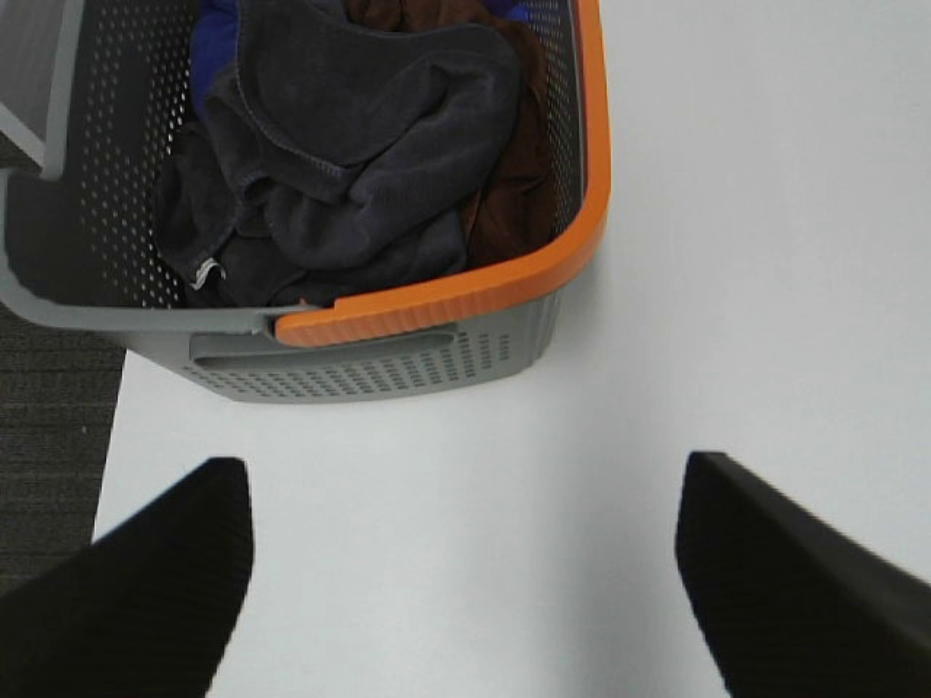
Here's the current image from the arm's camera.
Query: How much farther forward along the tool axis is the rust-brown cloth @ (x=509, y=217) than the fingertips?
[A] 20 inches
[B] 12 inches
Result: B
Query: Check whether the basket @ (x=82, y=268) sits less than 8 inches away from the jaw tips.
[A] Yes
[B] No
Result: B
Query: Looking down from my wrist, is the rust-brown cloth off to my left?
[A] Yes
[B] No
Result: B
